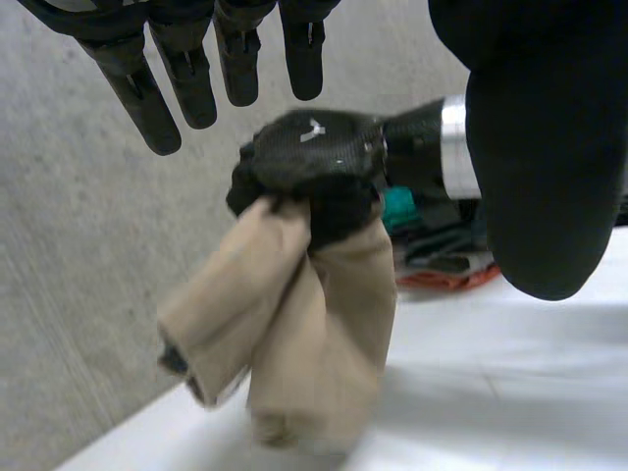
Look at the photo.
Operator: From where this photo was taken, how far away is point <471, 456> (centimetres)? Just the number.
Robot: 30.3
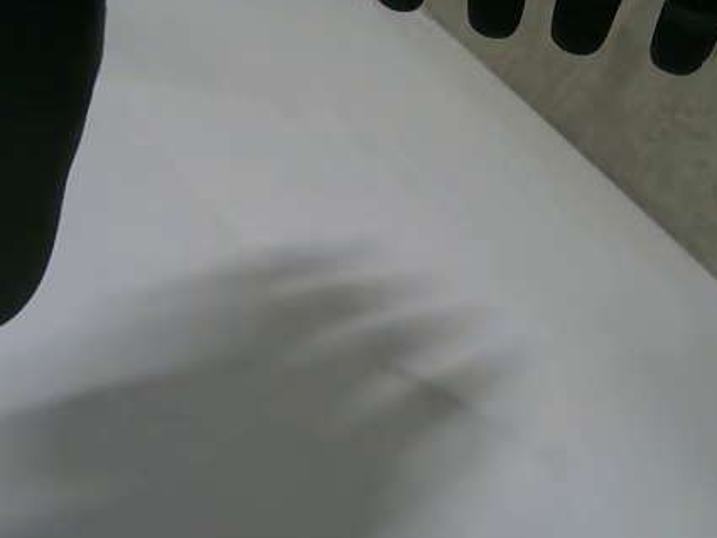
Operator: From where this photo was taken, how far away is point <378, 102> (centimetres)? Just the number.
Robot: 42.8
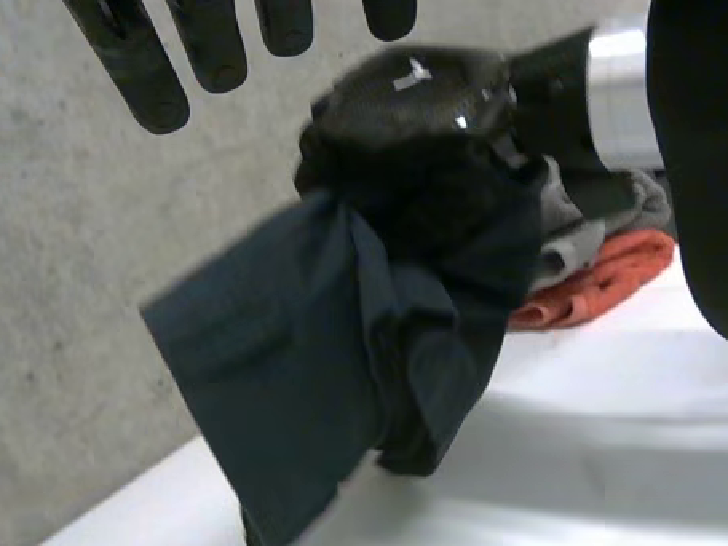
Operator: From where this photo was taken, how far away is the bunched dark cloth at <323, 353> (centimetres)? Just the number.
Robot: 30.0
